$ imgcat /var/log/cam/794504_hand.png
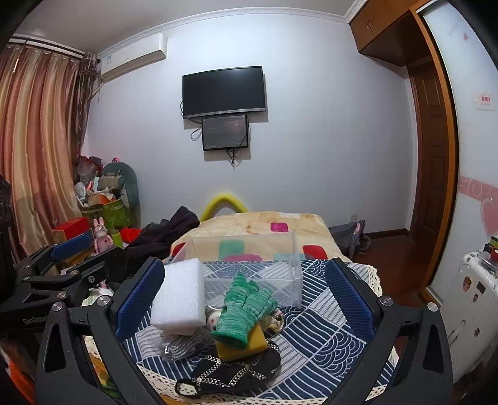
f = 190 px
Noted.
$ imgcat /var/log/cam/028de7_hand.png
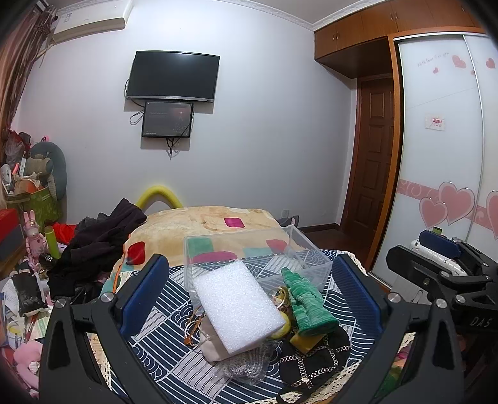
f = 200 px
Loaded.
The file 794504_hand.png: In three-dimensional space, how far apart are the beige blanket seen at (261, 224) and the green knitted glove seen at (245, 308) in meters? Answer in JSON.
{"answer_m": 0.72}
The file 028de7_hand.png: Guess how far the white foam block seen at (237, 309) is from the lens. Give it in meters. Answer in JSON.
{"answer_m": 0.21}
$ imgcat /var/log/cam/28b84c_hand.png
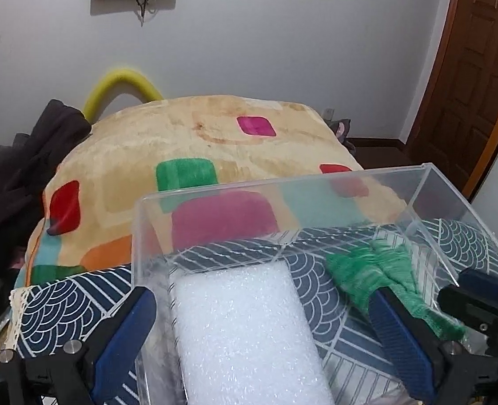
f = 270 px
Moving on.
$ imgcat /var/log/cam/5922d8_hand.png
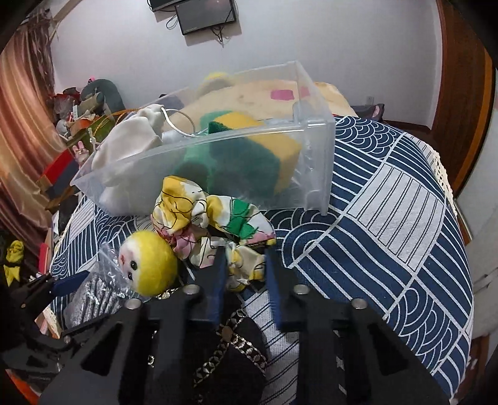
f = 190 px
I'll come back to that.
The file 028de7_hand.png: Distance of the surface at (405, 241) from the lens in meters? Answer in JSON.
{"answer_m": 1.03}
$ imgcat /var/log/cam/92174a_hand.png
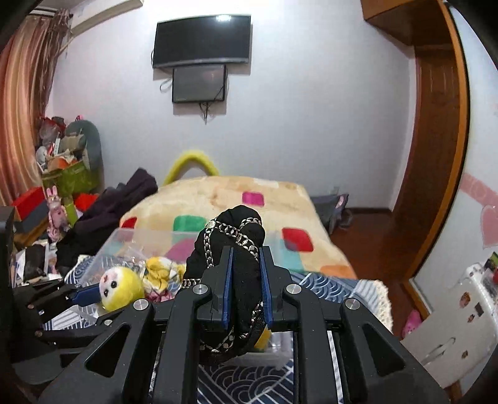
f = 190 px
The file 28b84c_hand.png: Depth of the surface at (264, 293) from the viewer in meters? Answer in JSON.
{"answer_m": 0.17}
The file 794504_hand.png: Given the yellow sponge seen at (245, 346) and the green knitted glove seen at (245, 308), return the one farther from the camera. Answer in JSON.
{"answer": "green knitted glove"}
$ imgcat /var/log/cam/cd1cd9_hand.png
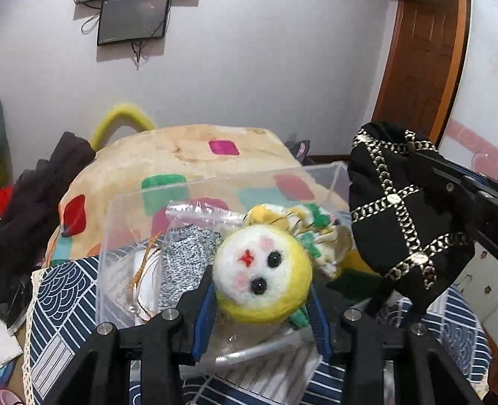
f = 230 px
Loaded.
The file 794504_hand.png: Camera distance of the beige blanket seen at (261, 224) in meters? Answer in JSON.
{"answer_m": 0.94}
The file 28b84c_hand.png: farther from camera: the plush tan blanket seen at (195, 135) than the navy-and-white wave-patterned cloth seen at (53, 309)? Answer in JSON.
{"answer": true}
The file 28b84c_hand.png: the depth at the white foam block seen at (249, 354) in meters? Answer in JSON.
{"answer_m": 0.14}
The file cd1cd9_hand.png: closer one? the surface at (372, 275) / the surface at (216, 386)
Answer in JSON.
{"answer": "surface at (216, 386)"}
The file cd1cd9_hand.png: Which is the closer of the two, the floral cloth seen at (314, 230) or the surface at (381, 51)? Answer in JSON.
{"answer": "floral cloth seen at (314, 230)"}
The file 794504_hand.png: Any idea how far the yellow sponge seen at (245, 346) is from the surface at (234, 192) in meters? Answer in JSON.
{"answer_m": 1.58}
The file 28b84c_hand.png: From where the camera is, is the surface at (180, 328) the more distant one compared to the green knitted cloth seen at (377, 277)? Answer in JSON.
{"answer": false}
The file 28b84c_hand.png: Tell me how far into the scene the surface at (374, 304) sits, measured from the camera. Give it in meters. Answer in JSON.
{"answer_m": 0.10}
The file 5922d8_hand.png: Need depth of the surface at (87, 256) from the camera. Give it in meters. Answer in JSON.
{"answer_m": 0.18}
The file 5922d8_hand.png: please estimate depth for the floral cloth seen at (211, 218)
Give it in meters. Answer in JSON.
{"answer_m": 0.11}
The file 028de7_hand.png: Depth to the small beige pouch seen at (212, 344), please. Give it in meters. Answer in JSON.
{"answer_m": 0.21}
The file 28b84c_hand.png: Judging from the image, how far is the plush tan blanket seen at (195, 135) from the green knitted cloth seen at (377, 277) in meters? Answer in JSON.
{"answer_m": 0.47}
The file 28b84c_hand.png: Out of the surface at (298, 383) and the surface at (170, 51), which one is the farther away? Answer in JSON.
{"answer": "surface at (170, 51)"}
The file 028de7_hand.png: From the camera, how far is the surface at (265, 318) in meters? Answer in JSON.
{"answer_m": 0.20}
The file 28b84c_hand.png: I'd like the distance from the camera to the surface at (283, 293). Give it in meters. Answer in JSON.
{"answer_m": 0.17}
